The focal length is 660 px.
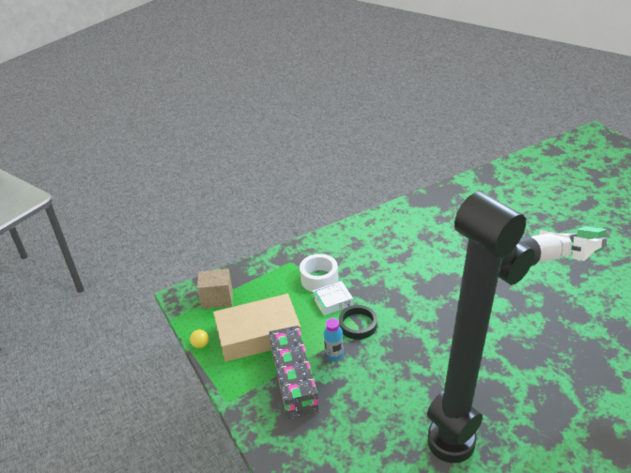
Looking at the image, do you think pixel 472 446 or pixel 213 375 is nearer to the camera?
pixel 472 446

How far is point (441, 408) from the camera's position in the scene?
4.171 feet

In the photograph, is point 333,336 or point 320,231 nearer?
point 333,336

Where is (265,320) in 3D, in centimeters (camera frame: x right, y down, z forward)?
(-12.0, 20.1, 157.2)

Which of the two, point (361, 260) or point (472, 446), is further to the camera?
point (361, 260)

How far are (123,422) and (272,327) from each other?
2.951ft

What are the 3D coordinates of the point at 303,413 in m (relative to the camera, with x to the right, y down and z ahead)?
(-0.025, 0.381, 1.413)

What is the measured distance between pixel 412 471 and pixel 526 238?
20.30 inches

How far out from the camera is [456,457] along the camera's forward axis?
1295 mm

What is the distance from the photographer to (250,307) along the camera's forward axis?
1609 mm

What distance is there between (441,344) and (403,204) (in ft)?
1.870

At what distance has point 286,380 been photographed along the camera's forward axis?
141.1 cm

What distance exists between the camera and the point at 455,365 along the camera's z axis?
117.4 centimetres

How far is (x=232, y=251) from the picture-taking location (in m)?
2.819

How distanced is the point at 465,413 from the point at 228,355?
1.883 ft

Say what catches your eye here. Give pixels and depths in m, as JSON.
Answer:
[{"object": "box", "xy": [332, 297], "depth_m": 1.658}, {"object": "bottle", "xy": [333, 340], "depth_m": 1.490}]

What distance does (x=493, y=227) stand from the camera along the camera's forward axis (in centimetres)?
96.4

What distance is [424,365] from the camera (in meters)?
1.509
